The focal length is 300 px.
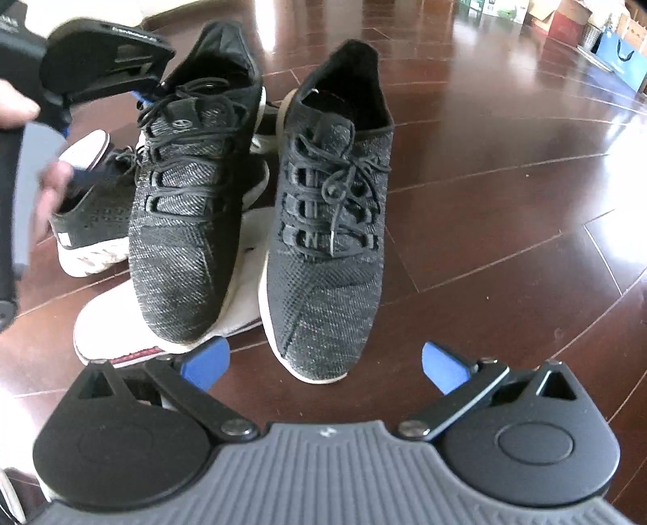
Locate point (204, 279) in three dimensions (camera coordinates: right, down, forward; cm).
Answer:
(-8.7, 0.6, 20.1)

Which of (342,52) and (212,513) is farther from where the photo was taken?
(342,52)

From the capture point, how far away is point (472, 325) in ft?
0.805

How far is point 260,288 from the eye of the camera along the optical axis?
232mm

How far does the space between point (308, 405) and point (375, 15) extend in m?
1.035

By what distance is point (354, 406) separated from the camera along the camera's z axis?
218 millimetres

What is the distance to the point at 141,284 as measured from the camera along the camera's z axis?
197 millimetres

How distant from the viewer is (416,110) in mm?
394

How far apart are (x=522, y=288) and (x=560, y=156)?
30.3 centimetres

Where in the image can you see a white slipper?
(121, 323)

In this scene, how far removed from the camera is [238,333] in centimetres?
24.5

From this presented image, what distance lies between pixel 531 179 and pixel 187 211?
1.352 ft

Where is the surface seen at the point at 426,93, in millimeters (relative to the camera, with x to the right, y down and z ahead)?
(166, -297, 421)

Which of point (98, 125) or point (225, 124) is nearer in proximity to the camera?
point (225, 124)

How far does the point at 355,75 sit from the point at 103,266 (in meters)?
0.309

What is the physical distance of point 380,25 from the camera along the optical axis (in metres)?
0.623

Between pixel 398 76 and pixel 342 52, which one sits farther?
pixel 398 76

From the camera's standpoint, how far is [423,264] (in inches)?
10.76
